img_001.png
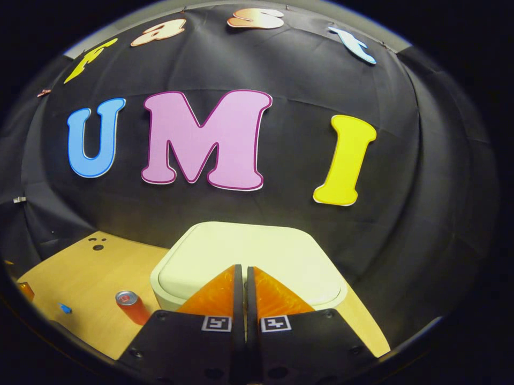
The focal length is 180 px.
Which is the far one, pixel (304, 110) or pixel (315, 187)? Pixel (315, 187) lies farther out.
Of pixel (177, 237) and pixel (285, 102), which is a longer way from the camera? pixel (177, 237)
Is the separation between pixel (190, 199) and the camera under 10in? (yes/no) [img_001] No.
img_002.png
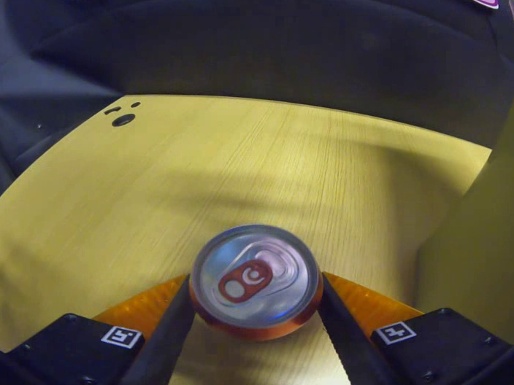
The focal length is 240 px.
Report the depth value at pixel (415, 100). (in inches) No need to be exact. Estimated at 12in.
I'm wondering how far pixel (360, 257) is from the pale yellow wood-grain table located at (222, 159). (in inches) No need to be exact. About 9in, straight-line.
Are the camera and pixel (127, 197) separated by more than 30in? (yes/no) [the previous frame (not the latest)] No.
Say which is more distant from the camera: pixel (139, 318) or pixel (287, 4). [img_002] Pixel (287, 4), by depth.
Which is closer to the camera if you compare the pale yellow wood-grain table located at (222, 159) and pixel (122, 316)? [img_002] That would be pixel (122, 316).
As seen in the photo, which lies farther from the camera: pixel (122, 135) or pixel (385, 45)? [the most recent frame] The farther one is pixel (122, 135).
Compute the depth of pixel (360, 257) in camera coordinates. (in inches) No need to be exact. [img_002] Maybe 8in.
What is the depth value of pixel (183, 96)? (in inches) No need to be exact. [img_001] About 14in.
